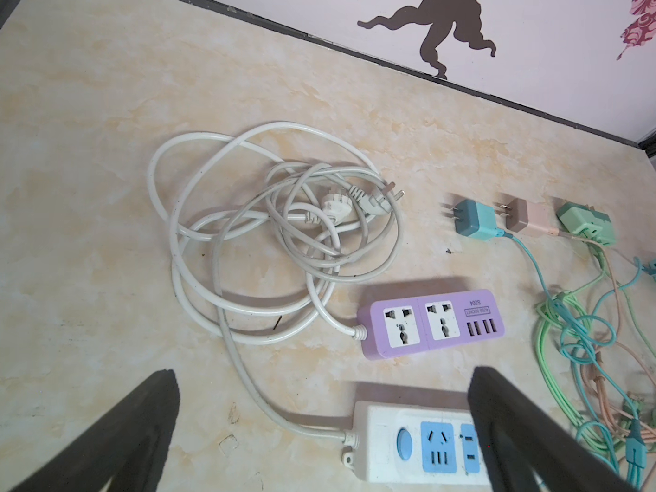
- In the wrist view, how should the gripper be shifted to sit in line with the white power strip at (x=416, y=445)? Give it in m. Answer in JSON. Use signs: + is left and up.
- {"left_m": -0.083, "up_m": -0.198}
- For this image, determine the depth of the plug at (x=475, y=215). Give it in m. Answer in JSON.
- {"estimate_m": 0.401}
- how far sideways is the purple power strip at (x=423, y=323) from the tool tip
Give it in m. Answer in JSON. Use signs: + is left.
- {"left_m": -0.105}
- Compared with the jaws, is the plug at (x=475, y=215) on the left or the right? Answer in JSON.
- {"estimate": "right"}
